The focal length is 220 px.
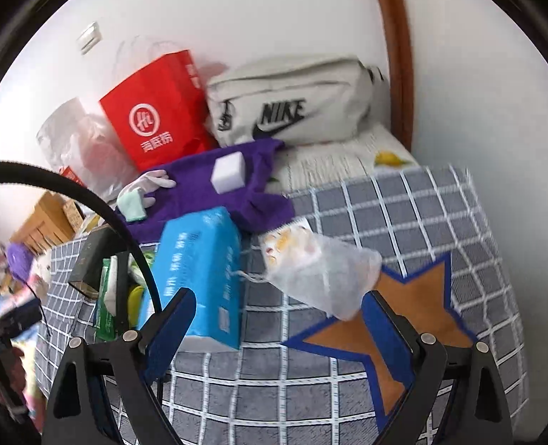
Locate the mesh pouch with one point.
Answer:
(320, 270)

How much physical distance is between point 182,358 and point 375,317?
201 millimetres

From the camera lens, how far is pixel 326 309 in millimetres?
192

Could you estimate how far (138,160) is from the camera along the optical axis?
483 mm

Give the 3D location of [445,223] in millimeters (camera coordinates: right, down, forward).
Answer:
(213, -1, 211)

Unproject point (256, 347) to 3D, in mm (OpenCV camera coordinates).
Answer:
(-16, 116, 179)

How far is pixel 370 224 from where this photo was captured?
24.3 centimetres

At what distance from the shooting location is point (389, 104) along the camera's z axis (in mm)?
498

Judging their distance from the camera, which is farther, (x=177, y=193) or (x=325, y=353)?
(x=177, y=193)

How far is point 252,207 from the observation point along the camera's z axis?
278mm

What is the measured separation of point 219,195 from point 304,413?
13.01 inches

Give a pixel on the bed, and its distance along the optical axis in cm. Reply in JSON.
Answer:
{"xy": [434, 217], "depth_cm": 22.0}

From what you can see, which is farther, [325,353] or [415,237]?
[415,237]

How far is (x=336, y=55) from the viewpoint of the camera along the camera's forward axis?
329 mm

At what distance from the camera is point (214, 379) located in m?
0.165

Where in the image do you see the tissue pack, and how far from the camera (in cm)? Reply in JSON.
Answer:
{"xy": [200, 277], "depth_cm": 18.4}

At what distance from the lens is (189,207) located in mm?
355

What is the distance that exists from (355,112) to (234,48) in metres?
0.336

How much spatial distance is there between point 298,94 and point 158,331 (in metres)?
0.419

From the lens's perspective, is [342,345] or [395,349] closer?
[395,349]
